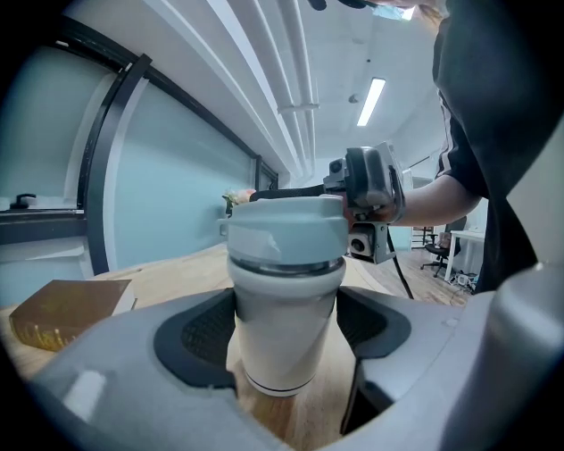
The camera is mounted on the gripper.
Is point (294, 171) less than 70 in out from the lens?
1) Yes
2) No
2
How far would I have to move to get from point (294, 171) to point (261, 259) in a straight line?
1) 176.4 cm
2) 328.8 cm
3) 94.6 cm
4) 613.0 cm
2
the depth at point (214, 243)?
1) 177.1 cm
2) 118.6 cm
2
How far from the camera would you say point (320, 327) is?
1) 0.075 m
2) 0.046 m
1
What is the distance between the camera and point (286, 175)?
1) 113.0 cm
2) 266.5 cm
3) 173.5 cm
2
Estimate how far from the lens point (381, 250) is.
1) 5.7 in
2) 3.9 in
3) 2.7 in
1
